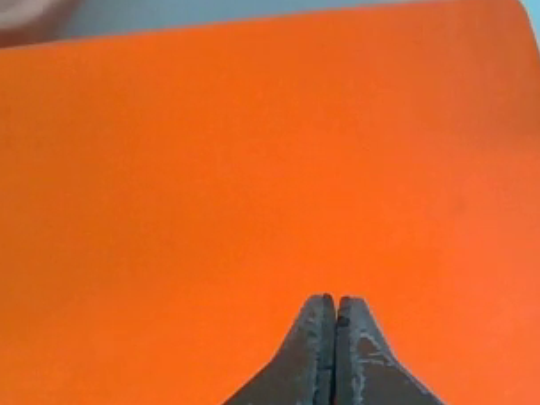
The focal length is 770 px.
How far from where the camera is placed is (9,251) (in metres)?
0.25

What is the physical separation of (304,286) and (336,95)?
0.08m

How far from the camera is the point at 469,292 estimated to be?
1.053 ft

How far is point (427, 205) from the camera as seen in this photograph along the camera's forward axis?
0.32 meters

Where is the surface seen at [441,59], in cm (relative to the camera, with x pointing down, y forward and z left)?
(-6.6, 34.6, -7.9)

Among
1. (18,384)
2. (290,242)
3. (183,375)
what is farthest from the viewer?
(290,242)

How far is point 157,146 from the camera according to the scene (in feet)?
0.91

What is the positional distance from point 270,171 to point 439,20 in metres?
0.12

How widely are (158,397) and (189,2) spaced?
0.20 m

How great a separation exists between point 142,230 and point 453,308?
0.13 meters

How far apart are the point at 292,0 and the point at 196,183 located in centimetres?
16.9

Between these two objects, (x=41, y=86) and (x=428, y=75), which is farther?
(x=428, y=75)

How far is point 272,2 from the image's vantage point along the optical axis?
0.41 metres

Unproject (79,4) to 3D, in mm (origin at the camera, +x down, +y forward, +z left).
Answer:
(-89, 354, 84)

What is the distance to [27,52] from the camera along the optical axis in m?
0.27

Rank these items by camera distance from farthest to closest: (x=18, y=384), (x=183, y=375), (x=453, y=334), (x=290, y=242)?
(x=453, y=334)
(x=290, y=242)
(x=183, y=375)
(x=18, y=384)

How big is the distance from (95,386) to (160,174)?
7.5 centimetres

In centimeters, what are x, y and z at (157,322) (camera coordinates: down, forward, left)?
(4.1, 26.2, 3.7)

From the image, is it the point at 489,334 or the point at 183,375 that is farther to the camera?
the point at 489,334

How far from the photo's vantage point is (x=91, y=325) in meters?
0.25

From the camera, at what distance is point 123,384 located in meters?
0.25

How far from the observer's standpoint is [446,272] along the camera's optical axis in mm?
318

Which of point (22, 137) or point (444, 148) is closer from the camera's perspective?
point (22, 137)
